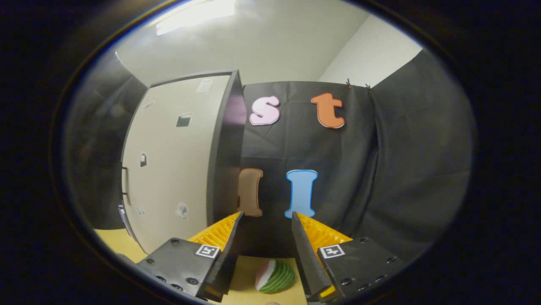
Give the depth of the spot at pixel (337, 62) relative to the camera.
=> 1.162 m
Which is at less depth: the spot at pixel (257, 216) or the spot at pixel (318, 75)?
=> The spot at pixel (257, 216)
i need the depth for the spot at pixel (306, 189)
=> 0.714 m
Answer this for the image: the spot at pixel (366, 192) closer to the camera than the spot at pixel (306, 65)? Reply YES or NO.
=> YES
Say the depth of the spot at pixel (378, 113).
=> 0.644 m
